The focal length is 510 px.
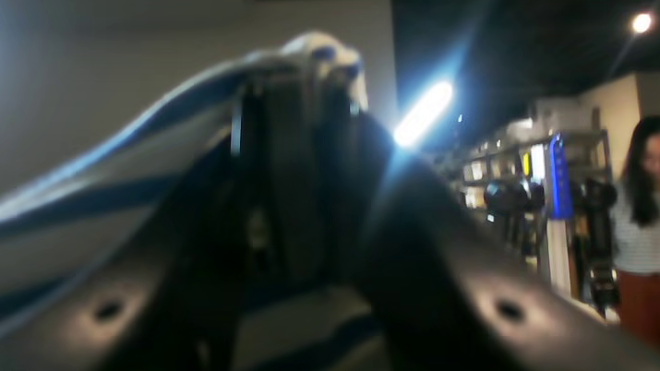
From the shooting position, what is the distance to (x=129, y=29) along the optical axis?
2330 mm

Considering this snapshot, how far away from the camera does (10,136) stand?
7.124 feet

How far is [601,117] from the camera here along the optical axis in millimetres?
3678

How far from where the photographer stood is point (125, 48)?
2312mm

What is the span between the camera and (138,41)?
2328mm

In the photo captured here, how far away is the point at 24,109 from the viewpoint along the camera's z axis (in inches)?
86.29
